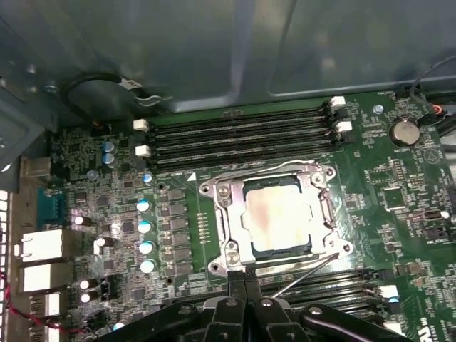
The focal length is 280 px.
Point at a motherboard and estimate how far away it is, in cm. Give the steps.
Location: (164, 203)
Edge pixels: (37, 217), (451, 216)
Span in pixels = sqrt((451 - 37)^2 + (217 - 216)^2) = 414 px
Real span: about 28.7 cm
Distance = focal length * real span / span in pixels = 280 * 28.7 / 414 = 19.4 cm
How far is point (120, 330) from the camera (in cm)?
9.0
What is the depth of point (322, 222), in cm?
19.9
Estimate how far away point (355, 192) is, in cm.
21.1
